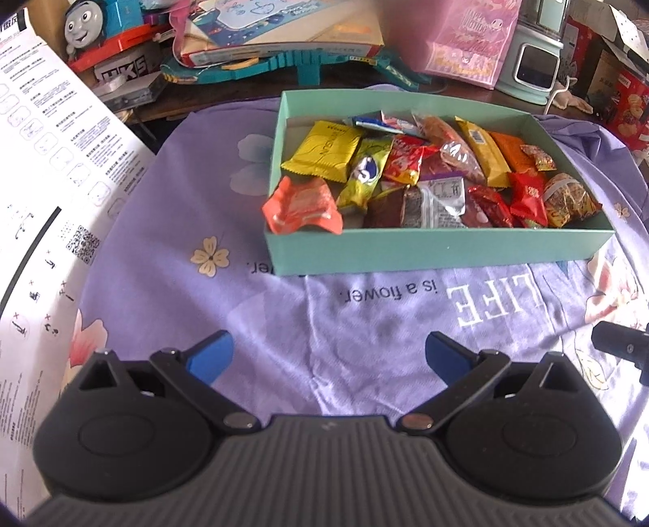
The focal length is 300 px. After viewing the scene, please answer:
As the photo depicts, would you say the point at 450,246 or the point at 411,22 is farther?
the point at 411,22

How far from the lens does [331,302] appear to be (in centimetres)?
24.5

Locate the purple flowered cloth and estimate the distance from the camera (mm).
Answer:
(365, 324), 233 mm

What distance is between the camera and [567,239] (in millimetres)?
232

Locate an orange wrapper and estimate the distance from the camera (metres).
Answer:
(302, 206), 0.233 metres

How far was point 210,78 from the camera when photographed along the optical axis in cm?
37.6

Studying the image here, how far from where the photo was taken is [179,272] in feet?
0.831

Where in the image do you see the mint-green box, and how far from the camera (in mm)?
(438, 249), 235 mm

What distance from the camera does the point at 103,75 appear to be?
1.400 ft

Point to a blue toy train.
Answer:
[97,24]

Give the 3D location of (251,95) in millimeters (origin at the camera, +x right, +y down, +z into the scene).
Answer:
(-125, -273, 437)

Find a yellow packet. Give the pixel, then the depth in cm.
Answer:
[322, 151], 31.5 cm

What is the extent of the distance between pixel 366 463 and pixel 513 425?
0.035m

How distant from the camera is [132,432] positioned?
0.047 metres

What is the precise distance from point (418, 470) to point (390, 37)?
2.142ft

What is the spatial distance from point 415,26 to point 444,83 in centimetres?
13.0

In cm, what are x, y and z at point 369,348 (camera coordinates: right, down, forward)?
(3.2, 6.7, 22.1)

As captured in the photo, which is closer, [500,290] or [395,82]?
[500,290]

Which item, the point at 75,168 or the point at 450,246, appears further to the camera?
the point at 75,168

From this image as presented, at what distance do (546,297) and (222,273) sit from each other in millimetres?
316

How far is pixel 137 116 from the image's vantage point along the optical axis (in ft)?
1.375

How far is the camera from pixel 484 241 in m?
0.229
